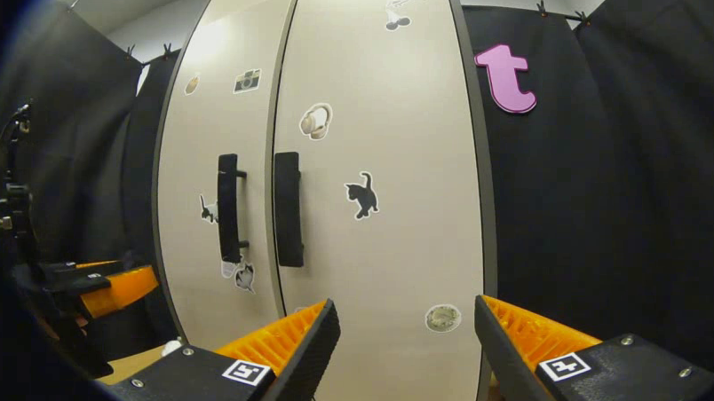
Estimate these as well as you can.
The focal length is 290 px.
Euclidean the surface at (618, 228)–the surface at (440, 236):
81.5 cm
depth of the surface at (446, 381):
32.1 cm
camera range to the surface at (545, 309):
79.6 cm
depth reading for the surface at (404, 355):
33.6 cm
